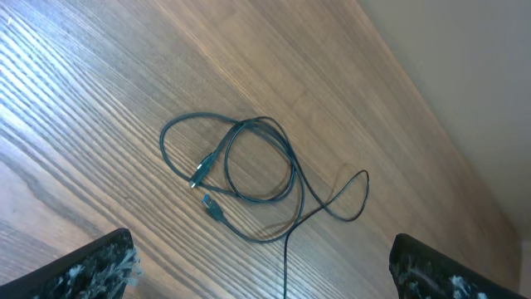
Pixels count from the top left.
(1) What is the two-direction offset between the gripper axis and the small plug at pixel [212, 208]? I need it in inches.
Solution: In the end effector's frame, pointing the fingers straight at the small plug at pixel [212, 208] calls for a shift of 2.6 inches left and 5.6 inches down.
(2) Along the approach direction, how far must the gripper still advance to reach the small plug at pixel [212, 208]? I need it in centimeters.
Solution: Estimated 20.2 centimeters.
